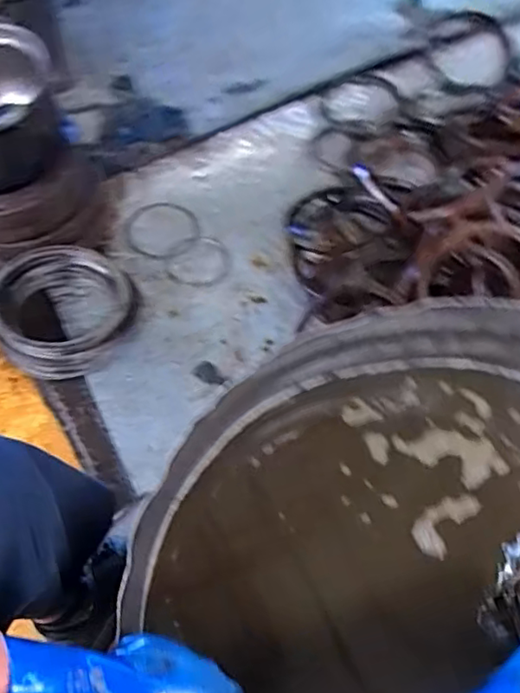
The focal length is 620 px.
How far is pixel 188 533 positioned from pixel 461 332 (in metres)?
0.35

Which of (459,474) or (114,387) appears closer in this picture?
(459,474)

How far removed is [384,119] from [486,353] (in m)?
0.73

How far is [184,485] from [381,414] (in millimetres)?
209

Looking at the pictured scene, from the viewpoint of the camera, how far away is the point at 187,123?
1354 mm

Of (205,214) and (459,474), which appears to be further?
(205,214)

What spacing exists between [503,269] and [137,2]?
4.024 feet

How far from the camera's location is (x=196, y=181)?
121.4 cm

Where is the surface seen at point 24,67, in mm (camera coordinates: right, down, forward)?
(-372, -415, 1068)

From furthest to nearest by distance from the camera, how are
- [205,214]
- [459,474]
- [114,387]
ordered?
1. [205,214]
2. [114,387]
3. [459,474]

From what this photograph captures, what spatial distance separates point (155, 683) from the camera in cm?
38.5

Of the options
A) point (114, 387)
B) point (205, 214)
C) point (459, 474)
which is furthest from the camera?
point (205, 214)

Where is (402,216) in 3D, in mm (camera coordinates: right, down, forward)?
(222, -189, 1094)

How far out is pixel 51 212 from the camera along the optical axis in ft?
3.36

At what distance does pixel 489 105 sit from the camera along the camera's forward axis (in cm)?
126.7

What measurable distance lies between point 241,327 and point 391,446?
0.49 meters

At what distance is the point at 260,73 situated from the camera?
1.48 meters

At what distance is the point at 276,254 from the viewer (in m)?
1.14

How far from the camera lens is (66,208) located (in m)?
1.02

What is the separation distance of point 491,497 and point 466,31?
44.46 inches

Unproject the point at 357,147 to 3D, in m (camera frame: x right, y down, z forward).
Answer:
(0.168, -0.335, 1.257)

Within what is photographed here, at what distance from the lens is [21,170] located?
3.291ft

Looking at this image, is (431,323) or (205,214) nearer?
(431,323)
